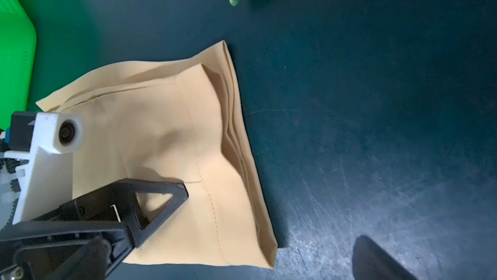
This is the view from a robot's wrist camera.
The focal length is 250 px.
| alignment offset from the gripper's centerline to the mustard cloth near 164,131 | 60 mm left; 44 mm down. |
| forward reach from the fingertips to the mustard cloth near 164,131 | 156 mm. |
